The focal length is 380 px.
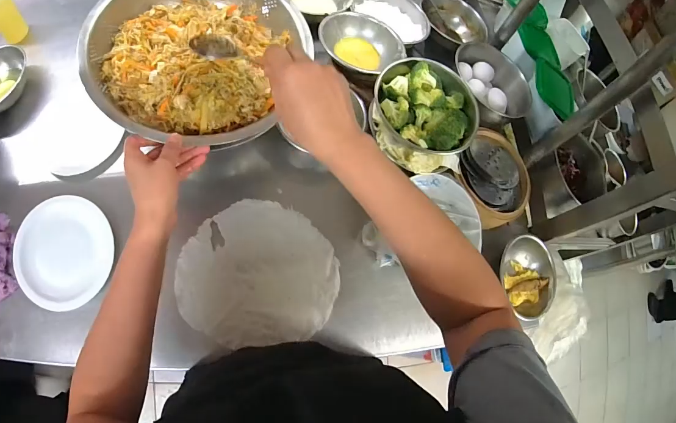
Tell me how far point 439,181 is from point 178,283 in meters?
0.44

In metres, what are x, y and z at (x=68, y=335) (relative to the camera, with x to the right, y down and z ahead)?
(-0.401, 0.191, 0.441)

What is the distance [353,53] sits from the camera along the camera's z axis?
0.66 m

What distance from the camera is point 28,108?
52.3cm

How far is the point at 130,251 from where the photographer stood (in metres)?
0.33

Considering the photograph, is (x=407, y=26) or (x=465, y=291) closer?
(x=465, y=291)

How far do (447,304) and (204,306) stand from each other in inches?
13.72

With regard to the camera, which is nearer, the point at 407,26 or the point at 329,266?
the point at 329,266

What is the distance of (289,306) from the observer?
548 mm

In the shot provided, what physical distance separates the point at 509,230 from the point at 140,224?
65.7cm

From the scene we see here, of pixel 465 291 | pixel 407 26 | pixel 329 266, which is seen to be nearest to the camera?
pixel 465 291

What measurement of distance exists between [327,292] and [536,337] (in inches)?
22.62

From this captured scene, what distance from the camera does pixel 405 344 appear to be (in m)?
0.58

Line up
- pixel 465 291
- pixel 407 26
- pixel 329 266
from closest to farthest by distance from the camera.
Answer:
pixel 465 291 → pixel 329 266 → pixel 407 26

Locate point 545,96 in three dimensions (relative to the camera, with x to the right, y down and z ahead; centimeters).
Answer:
(44.3, -23.3, 67.0)

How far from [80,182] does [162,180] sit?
0.29 meters

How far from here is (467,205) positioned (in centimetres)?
60.4

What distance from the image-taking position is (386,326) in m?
0.58

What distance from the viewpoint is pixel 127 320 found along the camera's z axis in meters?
0.31

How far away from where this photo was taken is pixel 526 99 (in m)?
0.70

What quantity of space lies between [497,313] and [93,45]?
0.61 meters

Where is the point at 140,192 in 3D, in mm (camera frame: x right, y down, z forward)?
(-207, -21, 358)
